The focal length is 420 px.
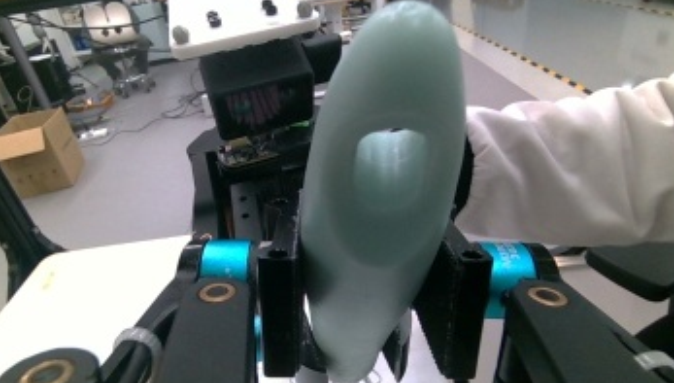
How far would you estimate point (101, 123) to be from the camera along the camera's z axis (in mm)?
3307

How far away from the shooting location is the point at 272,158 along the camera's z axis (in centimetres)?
17.6

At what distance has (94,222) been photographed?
195.5cm

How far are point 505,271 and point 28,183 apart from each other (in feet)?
9.03

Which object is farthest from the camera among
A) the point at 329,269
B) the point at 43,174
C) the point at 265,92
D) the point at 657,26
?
the point at 657,26

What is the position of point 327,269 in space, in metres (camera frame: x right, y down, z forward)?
(-0.002, 0.016, 0.088)

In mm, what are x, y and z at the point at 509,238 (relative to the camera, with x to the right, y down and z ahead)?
(136, 37, 338)

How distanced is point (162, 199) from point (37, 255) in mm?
846

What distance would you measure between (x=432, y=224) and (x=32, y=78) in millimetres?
3690

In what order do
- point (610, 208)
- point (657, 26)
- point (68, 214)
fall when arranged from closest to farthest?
point (610, 208) < point (68, 214) < point (657, 26)

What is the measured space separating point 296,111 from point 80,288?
571mm

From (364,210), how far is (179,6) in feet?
0.43

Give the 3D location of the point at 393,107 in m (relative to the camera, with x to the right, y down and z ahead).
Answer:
(0.009, -0.014, 0.070)

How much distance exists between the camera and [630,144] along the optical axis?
32.3 centimetres

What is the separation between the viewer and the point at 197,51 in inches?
5.85

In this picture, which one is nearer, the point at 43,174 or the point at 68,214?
the point at 68,214

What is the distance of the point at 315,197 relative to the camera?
0.08m

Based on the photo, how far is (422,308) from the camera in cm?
9.8

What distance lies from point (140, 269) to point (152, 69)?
14.466ft

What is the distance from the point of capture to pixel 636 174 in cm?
32.6

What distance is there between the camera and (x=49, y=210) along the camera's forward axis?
210.6cm

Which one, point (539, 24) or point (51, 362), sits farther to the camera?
point (539, 24)

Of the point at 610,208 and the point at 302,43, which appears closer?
the point at 302,43
